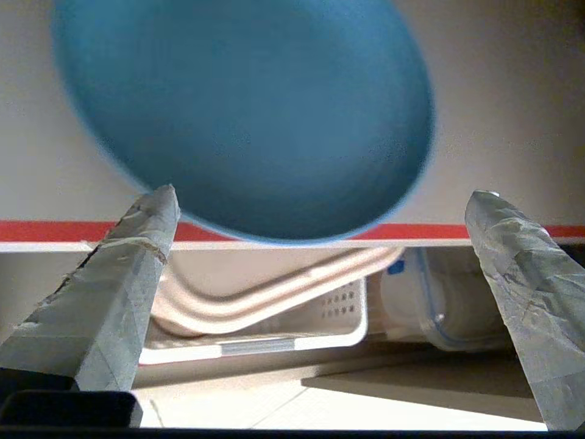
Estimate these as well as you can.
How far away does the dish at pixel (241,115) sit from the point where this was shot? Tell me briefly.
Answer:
214 millimeters, roughly.
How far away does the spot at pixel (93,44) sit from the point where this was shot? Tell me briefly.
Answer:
183 millimeters, roughly.
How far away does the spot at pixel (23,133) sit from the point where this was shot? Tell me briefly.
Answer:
168 millimeters, roughly.
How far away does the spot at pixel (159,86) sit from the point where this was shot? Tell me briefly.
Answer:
199 millimeters, roughly.
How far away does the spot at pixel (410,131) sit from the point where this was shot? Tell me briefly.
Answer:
238 millimeters, roughly.
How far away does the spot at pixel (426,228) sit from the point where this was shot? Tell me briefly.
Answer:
245 millimeters, roughly.
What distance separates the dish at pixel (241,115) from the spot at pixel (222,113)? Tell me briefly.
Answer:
roughly 10 millimeters
